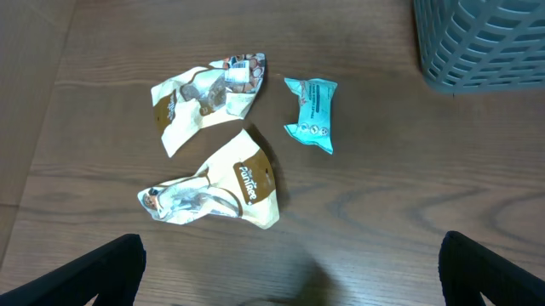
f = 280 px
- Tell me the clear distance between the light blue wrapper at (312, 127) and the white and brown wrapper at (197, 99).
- 4.3 cm.
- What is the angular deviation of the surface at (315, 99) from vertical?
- 73 degrees.
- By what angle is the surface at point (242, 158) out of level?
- 10 degrees.
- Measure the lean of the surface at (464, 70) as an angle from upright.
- 10 degrees.
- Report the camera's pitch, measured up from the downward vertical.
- 18 degrees.
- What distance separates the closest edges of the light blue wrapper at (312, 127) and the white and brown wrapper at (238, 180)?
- 4.7 cm.
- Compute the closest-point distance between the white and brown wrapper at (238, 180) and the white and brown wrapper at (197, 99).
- 3.5 cm.
